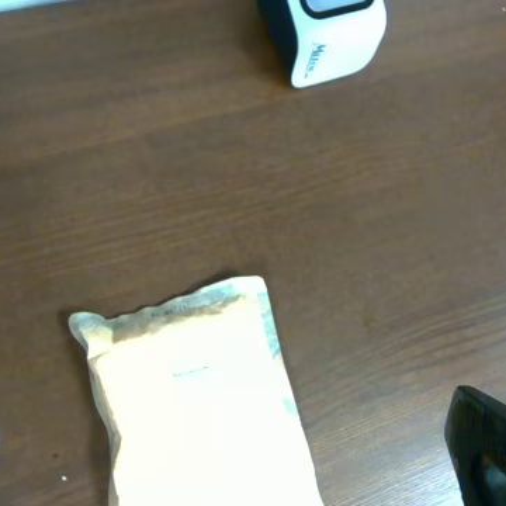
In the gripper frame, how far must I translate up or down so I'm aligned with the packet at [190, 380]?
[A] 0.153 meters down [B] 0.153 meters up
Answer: [A] 0.153 meters down
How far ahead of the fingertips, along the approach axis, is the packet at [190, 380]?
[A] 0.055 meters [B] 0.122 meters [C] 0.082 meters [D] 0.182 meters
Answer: [D] 0.182 meters
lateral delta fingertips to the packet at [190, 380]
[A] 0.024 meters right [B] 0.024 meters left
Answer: [B] 0.024 meters left
